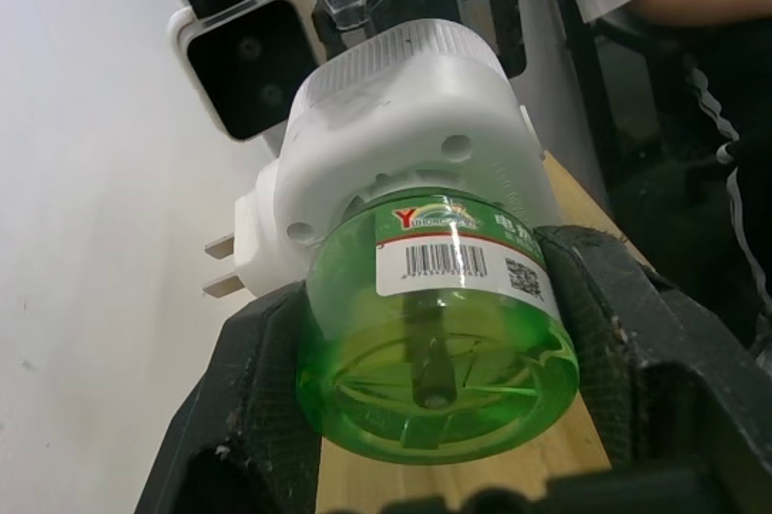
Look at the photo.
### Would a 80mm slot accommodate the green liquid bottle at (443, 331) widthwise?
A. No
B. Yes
B

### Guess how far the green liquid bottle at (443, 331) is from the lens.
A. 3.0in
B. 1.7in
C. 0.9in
A

